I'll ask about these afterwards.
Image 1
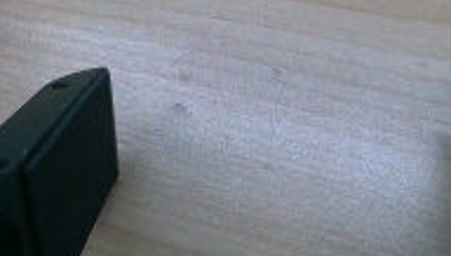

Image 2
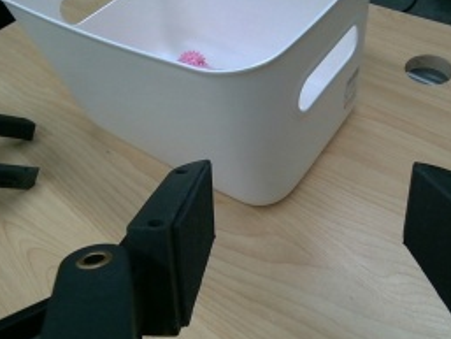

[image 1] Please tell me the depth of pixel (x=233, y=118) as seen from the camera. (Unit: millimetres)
About 108 mm.
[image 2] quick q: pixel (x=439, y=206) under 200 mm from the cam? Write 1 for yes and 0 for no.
1
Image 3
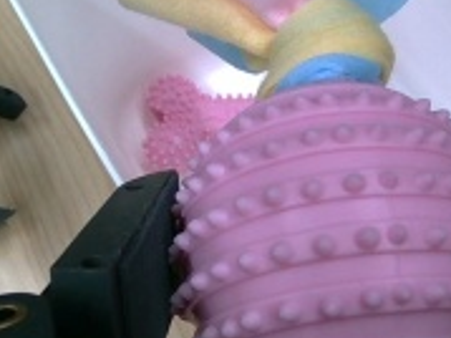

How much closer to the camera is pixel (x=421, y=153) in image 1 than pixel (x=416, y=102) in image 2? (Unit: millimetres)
250 mm.
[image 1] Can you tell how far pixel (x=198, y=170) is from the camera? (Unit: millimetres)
About 104 mm.
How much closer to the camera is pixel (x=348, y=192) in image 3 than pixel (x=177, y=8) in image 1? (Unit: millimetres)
46 mm.
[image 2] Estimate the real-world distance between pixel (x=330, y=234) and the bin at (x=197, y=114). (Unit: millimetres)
About 138 mm.
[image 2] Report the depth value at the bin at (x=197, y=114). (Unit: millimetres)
About 243 mm.
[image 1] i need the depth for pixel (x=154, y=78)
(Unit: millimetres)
About 112 mm.
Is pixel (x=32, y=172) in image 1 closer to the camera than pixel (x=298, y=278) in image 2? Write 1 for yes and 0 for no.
1
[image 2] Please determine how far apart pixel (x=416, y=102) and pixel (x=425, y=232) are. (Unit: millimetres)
About 309 mm.
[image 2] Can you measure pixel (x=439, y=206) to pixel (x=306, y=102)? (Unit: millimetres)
About 301 mm.
